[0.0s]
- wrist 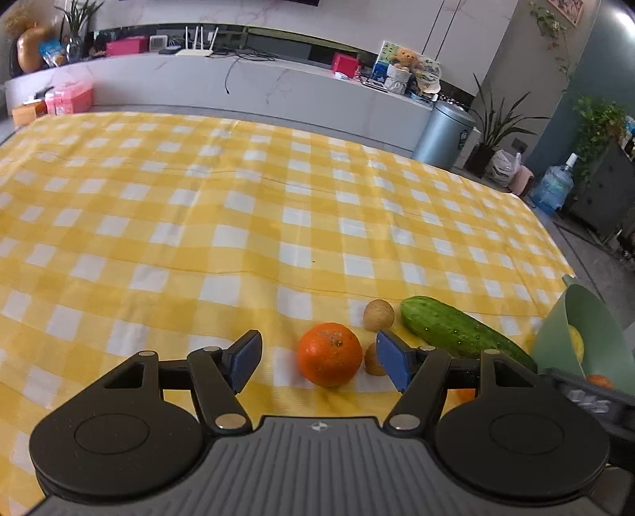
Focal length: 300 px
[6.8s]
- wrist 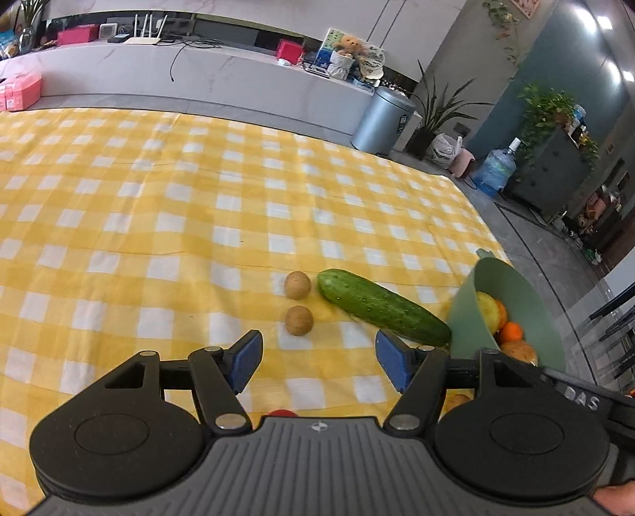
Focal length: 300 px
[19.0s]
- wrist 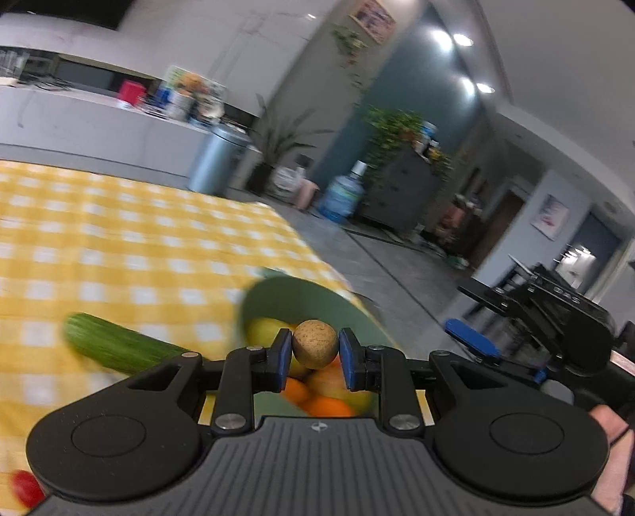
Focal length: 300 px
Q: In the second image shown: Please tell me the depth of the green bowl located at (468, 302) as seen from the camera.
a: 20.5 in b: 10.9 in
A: b
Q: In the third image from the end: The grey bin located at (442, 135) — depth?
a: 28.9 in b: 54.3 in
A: b
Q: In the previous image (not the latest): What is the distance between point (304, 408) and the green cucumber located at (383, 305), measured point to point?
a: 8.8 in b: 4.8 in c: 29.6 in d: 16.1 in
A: b
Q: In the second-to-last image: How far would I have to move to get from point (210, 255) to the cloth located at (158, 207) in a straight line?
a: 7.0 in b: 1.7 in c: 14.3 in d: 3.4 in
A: d
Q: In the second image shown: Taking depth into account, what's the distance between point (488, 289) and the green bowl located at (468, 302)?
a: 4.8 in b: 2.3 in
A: a
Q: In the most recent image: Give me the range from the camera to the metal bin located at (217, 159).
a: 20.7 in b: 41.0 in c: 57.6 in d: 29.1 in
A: c
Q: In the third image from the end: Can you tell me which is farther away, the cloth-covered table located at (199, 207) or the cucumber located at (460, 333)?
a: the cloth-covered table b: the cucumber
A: a
